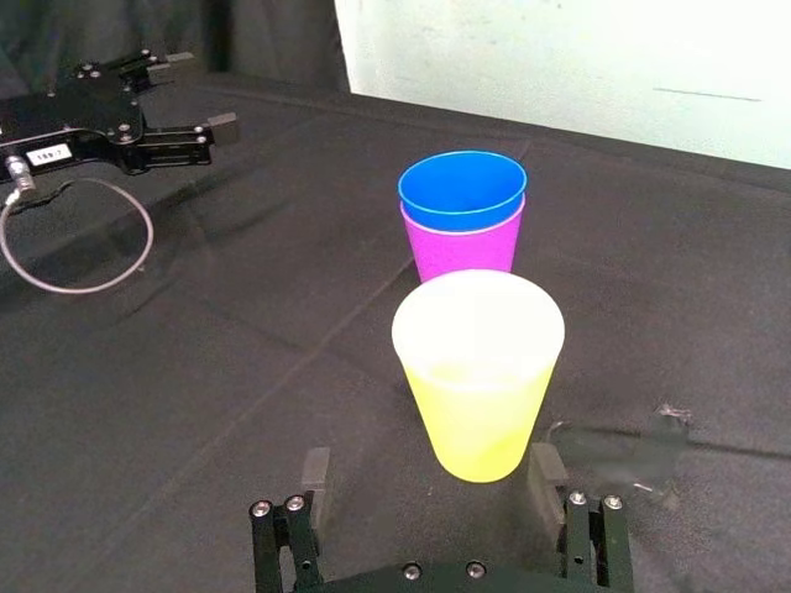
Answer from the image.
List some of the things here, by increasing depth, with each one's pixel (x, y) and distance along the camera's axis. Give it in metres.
1. yellow cup: [477, 351]; 0.221 m
2. blue cup: [470, 190]; 0.276 m
3. magenta cup: [460, 210]; 0.284 m

